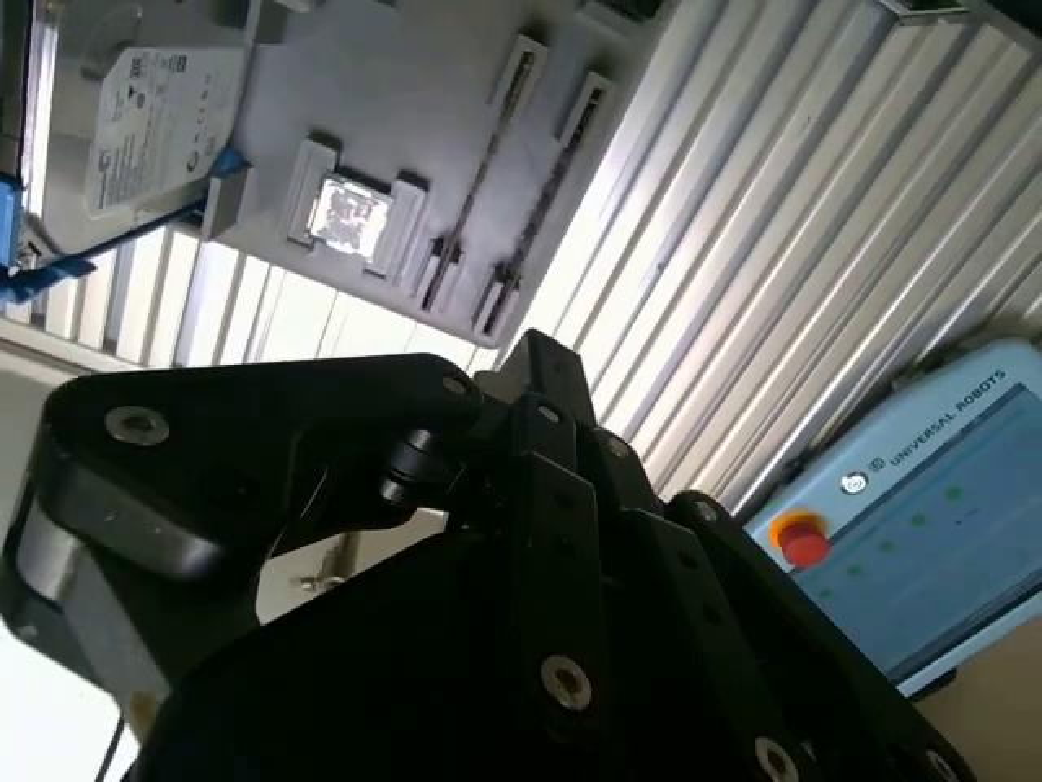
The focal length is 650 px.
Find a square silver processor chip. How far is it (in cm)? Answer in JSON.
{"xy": [349, 212], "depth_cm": 32.9}
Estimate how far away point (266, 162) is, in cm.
32.6
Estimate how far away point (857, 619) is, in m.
0.471
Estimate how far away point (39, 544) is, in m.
0.070
